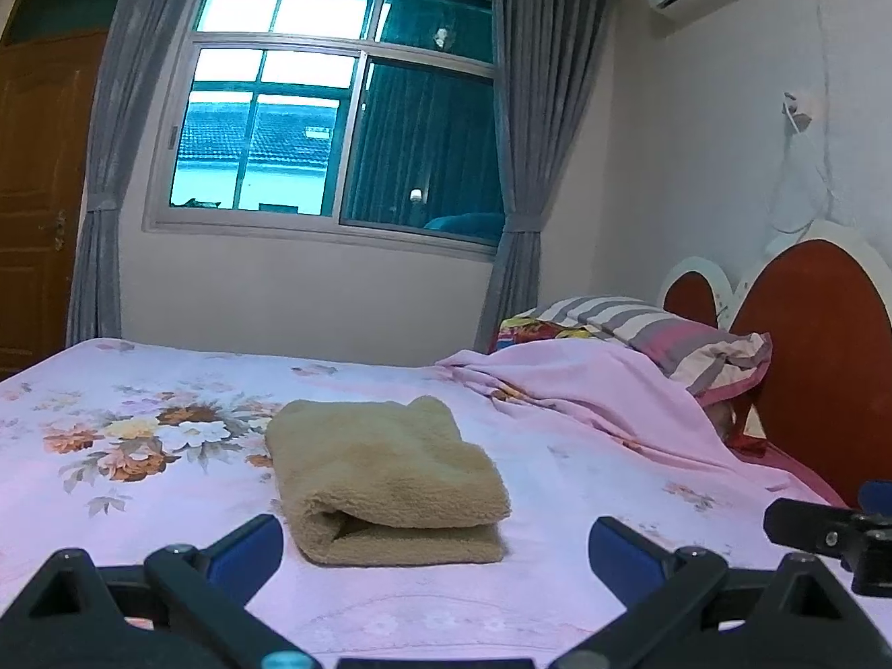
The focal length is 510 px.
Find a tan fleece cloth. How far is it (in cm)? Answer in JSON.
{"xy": [376, 482], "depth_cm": 51.0}
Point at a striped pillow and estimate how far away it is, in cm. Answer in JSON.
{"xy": [717, 367], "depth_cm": 105.8}
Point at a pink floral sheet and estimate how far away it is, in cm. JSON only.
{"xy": [118, 449], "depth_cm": 65.8}
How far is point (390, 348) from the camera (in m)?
2.145
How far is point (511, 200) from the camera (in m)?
2.007
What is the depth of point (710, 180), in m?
1.405
